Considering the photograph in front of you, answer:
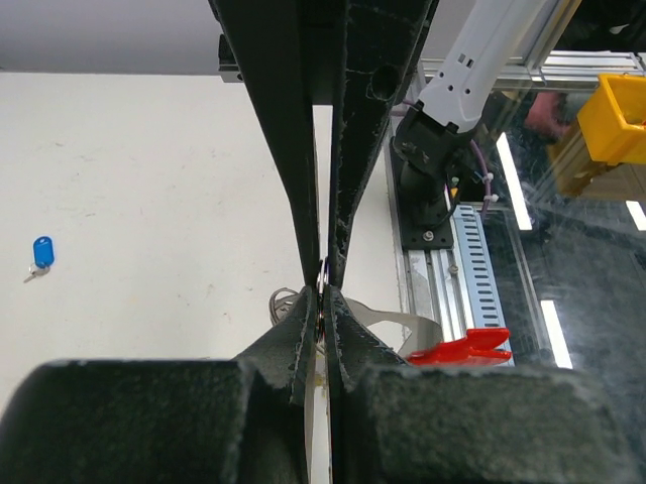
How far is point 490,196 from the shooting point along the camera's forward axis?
0.569m

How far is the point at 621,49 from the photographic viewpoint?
1659 millimetres

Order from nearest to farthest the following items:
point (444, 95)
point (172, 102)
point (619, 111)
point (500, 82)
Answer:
point (444, 95) → point (619, 111) → point (172, 102) → point (500, 82)

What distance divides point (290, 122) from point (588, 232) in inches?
22.89

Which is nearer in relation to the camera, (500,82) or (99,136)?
(99,136)

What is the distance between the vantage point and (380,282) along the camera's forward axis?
503 millimetres

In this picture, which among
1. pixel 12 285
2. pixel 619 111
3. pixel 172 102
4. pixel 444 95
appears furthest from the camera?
pixel 172 102

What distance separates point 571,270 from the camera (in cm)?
52.0

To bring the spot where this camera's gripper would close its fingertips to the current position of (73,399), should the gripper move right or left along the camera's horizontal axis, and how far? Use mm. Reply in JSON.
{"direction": "left", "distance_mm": 21}

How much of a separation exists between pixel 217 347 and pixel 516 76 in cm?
68.3

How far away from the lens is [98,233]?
0.524m

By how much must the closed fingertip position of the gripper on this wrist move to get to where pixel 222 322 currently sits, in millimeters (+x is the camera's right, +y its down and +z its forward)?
(-120, 73, 322)

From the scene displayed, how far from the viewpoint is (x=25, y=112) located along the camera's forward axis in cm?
62.7

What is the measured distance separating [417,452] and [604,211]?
67.7 centimetres

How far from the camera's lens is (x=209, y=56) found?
705mm

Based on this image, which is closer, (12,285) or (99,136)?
(12,285)

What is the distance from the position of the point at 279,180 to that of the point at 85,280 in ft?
0.933

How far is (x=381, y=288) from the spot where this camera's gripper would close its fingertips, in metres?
0.359

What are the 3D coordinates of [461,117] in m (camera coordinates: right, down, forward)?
(0.148, -0.137, 0.421)

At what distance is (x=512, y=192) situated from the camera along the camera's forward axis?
0.582m

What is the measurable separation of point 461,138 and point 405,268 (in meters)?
0.175

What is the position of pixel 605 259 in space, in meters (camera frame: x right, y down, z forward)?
(0.382, 0.019, 0.530)

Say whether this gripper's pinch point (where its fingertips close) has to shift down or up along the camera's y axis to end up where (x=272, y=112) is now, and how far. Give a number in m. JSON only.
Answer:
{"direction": "up", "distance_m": 0.056}

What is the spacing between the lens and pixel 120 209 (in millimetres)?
544

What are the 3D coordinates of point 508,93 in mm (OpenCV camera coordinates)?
(325, -269, 690)

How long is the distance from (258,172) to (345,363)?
530 millimetres
